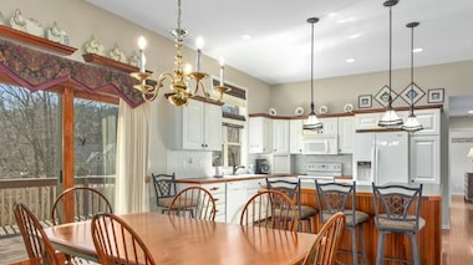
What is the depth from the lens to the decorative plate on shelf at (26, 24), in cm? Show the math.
Opposite edges: (11, 15), (43, 36)
Real size across the view ≈ 37.2 cm
Size in the image = √((43 − 11)² + (36 − 15)²) = 38 px
Focal length ≈ 350 px
Distance = focal length × real size / size in the image = 350 × 37.2 / 38 = 342.6 cm
